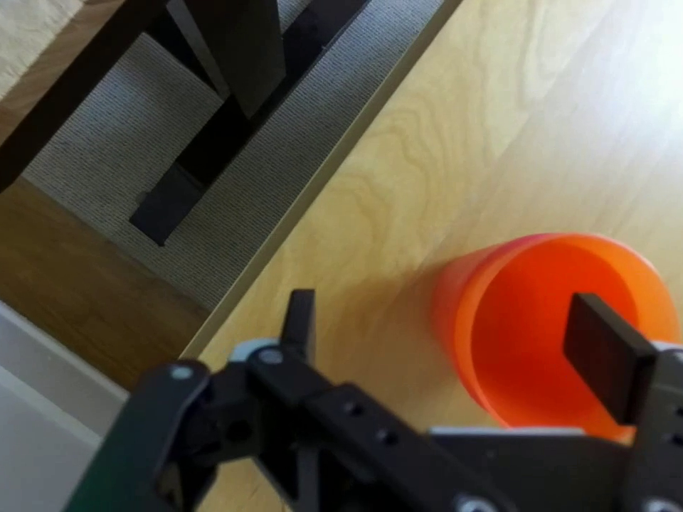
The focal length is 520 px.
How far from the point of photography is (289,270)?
0.904ft

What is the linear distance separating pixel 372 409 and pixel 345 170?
0.197 metres

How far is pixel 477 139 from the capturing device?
27.9 cm

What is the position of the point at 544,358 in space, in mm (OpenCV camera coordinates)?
(97, 49, 249)

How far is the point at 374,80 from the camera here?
1.014 m

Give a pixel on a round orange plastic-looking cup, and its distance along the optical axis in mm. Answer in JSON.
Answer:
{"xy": [524, 328], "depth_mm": 265}

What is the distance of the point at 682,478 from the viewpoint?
74 millimetres

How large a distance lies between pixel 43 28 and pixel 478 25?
24.0 centimetres

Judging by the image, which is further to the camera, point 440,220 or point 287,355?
point 440,220

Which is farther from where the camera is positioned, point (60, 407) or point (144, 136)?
point (144, 136)

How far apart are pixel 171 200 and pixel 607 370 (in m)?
0.874

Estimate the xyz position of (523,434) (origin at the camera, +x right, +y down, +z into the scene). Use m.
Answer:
(0.033, 0.033, 0.096)

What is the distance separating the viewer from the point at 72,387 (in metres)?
0.944

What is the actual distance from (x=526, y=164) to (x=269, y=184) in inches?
30.64

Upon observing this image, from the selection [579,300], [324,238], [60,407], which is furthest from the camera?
[60,407]

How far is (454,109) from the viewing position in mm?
278

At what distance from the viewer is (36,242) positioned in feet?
3.360

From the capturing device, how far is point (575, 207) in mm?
283
